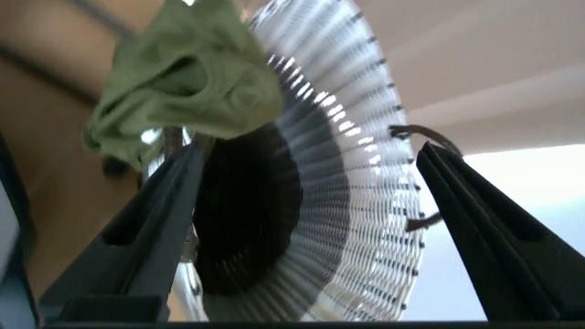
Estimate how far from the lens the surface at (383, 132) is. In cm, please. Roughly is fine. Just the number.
44

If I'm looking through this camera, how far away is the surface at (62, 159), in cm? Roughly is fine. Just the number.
52

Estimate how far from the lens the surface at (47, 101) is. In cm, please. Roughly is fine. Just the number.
51

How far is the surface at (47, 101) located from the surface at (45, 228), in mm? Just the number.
220

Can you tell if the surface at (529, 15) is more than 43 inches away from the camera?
no

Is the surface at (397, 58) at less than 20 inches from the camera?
no

